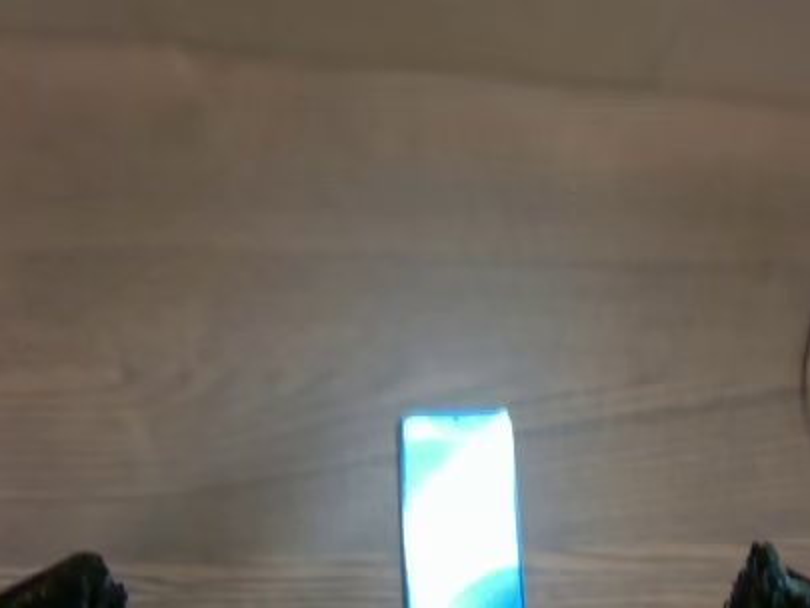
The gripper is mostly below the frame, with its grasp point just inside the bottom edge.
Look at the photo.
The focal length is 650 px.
the phone at x=461, y=503 L/R of the fingertips:
right
